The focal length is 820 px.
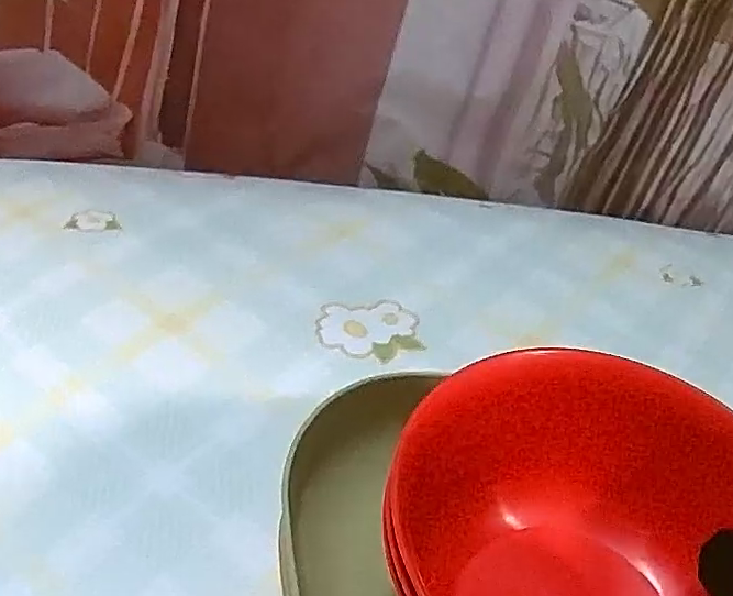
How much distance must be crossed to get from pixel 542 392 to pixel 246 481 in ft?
0.39

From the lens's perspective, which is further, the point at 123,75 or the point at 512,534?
the point at 123,75

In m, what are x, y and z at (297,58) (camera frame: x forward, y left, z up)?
(0.467, 0.043, 0.141)

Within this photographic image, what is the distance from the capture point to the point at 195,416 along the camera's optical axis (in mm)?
290

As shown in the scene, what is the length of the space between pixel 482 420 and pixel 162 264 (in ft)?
0.67

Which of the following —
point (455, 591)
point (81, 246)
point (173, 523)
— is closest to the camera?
point (455, 591)

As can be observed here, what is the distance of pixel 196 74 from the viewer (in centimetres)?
46.9

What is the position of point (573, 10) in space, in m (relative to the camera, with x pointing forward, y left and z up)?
(0.451, -0.115, 0.172)

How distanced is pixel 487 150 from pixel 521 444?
343mm

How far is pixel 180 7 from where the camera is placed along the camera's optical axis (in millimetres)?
437

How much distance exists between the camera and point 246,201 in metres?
0.41

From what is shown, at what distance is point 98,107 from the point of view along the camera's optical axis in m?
0.47

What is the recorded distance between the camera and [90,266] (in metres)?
0.34

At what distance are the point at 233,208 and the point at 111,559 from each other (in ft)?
0.66

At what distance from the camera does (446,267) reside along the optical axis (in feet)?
1.29

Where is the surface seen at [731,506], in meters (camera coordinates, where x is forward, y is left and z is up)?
(0.192, -0.094, -0.052)

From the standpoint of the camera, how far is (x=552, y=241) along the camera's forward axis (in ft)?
1.43

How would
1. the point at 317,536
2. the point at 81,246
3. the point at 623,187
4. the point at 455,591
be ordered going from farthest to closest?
the point at 623,187, the point at 81,246, the point at 317,536, the point at 455,591

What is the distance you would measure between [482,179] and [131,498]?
0.34 meters

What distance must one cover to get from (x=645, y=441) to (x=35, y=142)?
1.344 ft

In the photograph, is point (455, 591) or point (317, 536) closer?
point (455, 591)

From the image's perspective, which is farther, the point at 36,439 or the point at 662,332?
the point at 662,332

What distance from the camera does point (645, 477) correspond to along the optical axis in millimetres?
202
